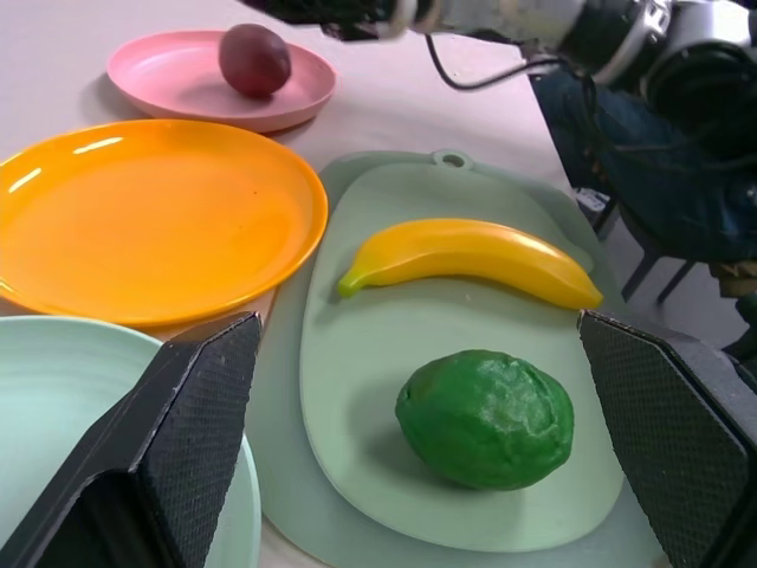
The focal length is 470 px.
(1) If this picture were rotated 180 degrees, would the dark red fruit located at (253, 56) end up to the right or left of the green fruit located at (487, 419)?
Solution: right
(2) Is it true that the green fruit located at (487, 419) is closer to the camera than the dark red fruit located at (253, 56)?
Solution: yes
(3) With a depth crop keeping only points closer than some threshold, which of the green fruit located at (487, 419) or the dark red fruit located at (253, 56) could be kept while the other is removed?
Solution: the green fruit
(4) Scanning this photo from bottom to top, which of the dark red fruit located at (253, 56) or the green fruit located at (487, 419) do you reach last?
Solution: the dark red fruit
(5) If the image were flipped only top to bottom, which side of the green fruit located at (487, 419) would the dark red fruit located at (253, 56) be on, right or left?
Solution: left
